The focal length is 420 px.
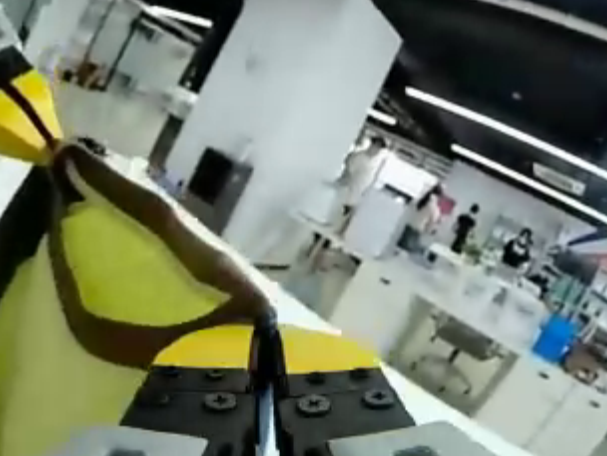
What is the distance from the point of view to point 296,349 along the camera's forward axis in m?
0.103

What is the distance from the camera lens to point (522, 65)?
3.164 meters

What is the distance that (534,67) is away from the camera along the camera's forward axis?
309.4 centimetres

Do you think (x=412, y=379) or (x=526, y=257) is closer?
(x=412, y=379)

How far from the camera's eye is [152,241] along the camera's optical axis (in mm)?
154

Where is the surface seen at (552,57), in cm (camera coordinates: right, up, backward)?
(204.1, 124.5, -277.7)

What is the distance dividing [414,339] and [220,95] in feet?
8.429

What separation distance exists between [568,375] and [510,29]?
246.7 cm

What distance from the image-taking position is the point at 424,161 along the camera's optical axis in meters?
6.039

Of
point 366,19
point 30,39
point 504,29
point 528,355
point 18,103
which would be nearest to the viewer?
point 18,103

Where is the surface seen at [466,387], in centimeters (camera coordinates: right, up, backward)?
(129.2, -131.8, -305.9)

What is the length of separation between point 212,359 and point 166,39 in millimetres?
5582

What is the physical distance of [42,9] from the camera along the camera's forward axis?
477.6cm

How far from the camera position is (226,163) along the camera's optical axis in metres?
3.032

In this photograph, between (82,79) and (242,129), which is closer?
(242,129)

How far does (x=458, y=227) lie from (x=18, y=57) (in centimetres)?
652.9

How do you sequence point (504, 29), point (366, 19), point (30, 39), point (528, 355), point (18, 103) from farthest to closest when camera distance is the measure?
point (30, 39)
point (366, 19)
point (504, 29)
point (528, 355)
point (18, 103)

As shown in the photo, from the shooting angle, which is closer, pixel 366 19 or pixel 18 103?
pixel 18 103

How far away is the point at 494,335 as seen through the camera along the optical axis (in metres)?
2.269

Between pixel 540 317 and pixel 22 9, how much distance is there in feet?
23.761

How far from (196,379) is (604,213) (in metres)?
7.313

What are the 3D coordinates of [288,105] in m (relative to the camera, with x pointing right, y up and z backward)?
(-0.110, 0.928, -3.113)

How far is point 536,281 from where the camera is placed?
17.948ft
